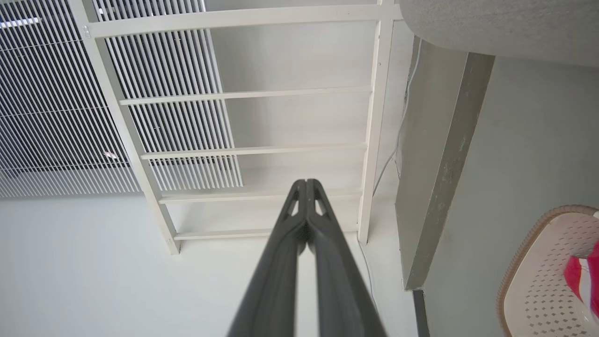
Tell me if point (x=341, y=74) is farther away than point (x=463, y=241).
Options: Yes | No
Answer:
Yes
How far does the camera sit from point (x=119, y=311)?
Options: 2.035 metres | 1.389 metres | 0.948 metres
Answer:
0.948 metres
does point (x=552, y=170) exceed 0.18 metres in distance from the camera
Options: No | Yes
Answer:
Yes
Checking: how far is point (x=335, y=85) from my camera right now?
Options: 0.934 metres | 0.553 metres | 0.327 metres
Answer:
0.934 metres
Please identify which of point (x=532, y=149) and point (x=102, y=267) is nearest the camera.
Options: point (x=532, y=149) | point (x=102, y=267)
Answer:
point (x=532, y=149)
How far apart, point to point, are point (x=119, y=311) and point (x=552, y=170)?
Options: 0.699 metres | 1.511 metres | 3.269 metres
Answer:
1.511 metres
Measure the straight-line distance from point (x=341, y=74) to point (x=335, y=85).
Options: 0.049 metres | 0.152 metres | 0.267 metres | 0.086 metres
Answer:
0.049 metres
